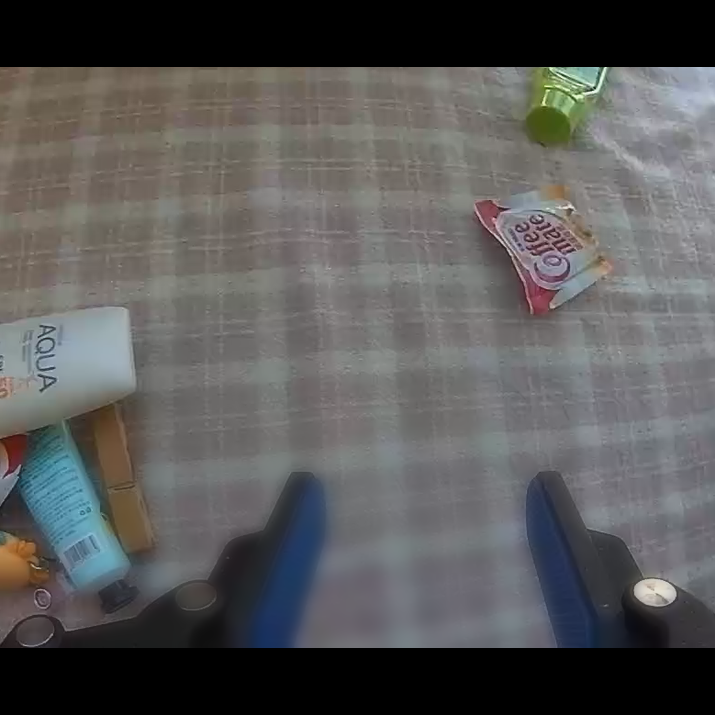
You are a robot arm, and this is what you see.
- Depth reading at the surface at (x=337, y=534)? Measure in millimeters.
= 202
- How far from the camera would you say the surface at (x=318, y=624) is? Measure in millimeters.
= 191
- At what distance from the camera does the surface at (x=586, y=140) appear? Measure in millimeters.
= 275
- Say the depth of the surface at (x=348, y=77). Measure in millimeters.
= 262
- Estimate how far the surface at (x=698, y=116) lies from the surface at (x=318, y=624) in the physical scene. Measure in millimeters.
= 375
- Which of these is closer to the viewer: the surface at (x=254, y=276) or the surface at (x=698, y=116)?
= surface at (x=254, y=276)
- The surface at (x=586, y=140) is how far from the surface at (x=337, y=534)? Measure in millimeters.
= 239
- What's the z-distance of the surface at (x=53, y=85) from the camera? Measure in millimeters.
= 236
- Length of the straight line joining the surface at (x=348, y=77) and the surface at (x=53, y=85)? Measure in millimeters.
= 156
